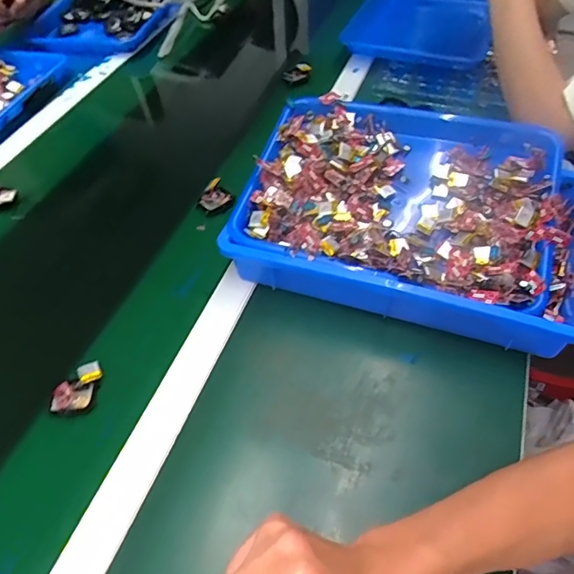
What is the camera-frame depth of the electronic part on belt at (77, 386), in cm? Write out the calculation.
Opposite edges: (50, 413), (101, 367)
Real span across the view ≈ 6.7 cm
Span in the image = √((101 − 50)² + (413 − 367)²) = 69 px
Focal length ≈ 480 px
Depth = focal length × real span / span in the image = 480 × 6.7 / 69 = 46.6 cm
